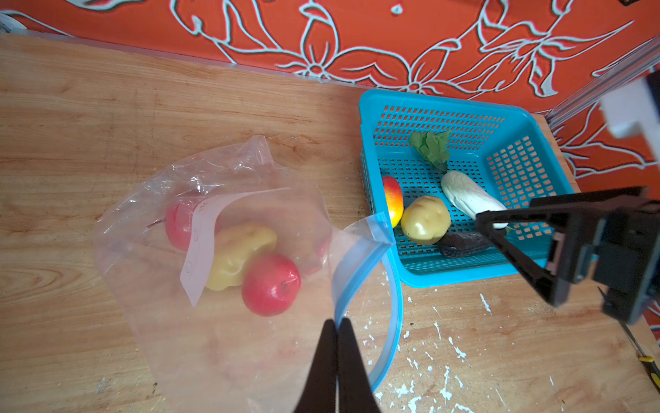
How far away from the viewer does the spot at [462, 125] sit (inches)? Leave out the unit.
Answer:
16.6
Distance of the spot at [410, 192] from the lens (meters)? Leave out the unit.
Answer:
0.425
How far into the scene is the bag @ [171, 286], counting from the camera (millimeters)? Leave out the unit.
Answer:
284
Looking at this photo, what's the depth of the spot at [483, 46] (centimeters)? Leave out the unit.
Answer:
47.2
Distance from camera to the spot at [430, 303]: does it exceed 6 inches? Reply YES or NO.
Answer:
YES
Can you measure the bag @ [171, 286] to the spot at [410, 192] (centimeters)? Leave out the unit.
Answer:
38.4
